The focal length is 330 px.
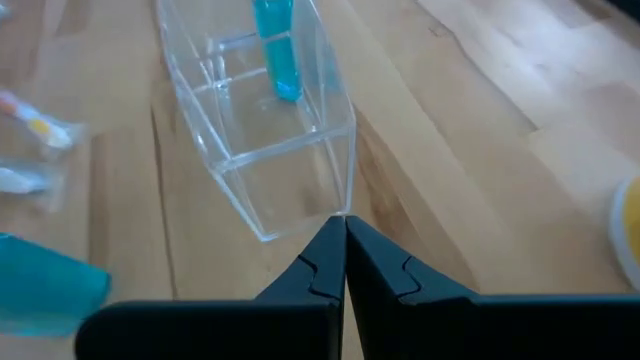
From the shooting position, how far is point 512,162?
0.19 metres

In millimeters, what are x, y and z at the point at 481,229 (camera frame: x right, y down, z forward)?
(87, 28, 172)

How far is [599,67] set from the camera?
220 millimetres

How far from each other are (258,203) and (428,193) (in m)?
0.10

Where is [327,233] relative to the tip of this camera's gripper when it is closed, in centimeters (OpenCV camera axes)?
(-0.8, -0.3, -1.9)

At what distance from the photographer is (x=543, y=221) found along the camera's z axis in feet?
0.56

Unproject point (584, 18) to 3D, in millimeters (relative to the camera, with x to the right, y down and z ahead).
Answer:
(203, -121, 245)

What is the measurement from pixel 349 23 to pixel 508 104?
0.443 ft

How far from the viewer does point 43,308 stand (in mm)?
134

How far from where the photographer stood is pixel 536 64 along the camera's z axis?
0.23m

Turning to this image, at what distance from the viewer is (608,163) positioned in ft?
0.61

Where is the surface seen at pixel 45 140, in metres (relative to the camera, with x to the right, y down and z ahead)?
(-0.178, -0.024, 0.210)

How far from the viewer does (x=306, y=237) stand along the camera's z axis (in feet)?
0.58

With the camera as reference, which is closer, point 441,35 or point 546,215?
point 546,215

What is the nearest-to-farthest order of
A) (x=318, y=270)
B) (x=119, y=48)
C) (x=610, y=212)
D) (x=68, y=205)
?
(x=318, y=270) < (x=610, y=212) < (x=68, y=205) < (x=119, y=48)

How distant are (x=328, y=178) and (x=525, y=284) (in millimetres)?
114

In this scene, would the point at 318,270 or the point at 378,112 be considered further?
the point at 378,112

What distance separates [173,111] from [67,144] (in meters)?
0.07

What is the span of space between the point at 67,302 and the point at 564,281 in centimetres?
23.2

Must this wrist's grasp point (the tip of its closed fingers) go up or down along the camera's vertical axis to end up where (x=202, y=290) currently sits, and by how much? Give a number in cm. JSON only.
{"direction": "down", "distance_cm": 4.0}

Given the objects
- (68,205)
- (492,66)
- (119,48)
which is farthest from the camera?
(119,48)

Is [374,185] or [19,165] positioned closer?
[374,185]

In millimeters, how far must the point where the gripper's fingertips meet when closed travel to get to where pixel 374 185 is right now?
83

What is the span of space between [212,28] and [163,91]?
0.242 ft

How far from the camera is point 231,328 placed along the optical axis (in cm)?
3.4

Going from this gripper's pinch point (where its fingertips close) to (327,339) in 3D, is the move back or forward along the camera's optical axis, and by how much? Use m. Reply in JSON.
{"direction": "back", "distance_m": 0.074}

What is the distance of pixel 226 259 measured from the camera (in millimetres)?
173
